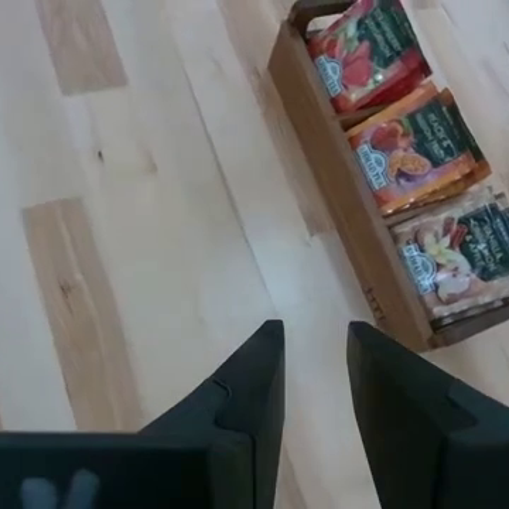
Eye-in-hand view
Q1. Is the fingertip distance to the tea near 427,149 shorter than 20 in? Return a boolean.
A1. True

